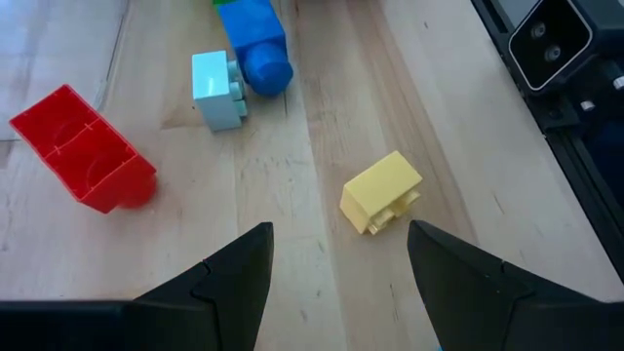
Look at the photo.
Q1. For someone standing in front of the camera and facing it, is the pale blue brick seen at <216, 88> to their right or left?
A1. Right

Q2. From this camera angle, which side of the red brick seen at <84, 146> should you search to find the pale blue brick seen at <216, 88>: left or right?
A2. Right

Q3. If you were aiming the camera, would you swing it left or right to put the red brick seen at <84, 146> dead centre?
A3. Left

